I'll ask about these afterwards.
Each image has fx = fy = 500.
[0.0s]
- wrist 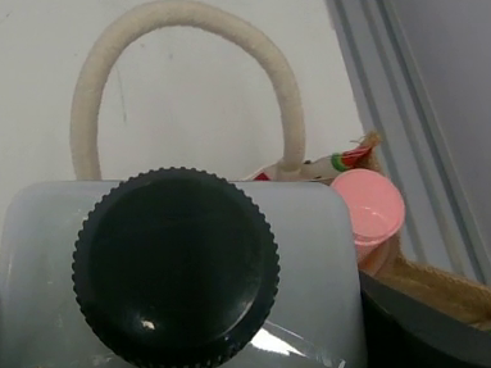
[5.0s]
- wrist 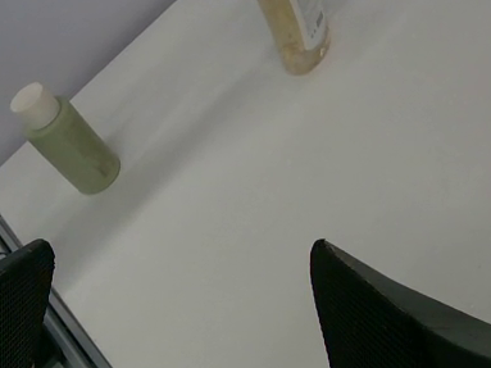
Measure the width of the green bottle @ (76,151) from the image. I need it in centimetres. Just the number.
6.8
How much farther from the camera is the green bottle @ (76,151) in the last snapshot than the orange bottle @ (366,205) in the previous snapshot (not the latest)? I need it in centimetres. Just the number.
43.7
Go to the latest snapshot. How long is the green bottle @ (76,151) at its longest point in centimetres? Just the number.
16.4
